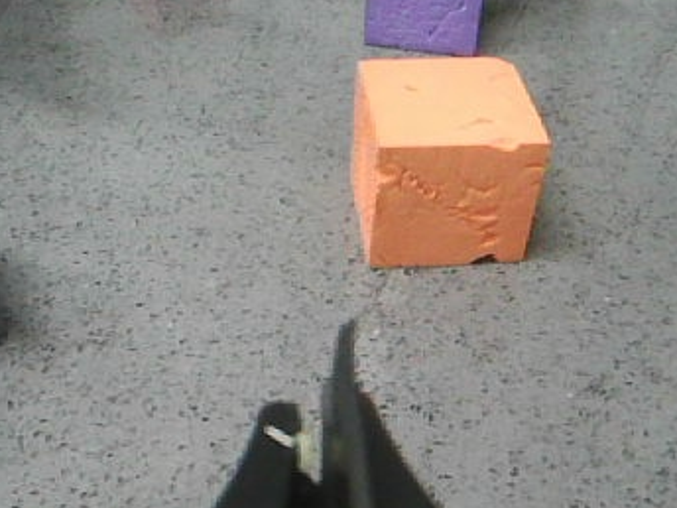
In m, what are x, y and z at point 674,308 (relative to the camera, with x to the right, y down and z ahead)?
(0.126, 0.020, 0.374)

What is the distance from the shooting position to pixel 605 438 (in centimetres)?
32.7

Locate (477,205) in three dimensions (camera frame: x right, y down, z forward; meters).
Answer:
(0.052, -0.018, 0.365)

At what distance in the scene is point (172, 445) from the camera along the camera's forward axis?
0.32 m

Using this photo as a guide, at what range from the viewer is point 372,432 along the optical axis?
0.10 metres

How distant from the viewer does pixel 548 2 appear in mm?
552

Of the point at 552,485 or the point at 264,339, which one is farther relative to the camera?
the point at 264,339

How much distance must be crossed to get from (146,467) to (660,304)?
0.656ft

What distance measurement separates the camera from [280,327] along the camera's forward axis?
0.36 metres

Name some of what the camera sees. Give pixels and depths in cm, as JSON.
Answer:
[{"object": "big orange cube", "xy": [447, 164], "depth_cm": 34.9}]

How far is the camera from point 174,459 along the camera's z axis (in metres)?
0.31

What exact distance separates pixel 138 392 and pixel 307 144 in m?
0.16

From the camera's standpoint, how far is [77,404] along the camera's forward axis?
0.33m

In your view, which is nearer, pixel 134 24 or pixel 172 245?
pixel 172 245

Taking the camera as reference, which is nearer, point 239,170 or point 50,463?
point 50,463

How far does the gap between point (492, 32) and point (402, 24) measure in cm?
5.7

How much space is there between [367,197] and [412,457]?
106mm

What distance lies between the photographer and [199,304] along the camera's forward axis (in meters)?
0.36
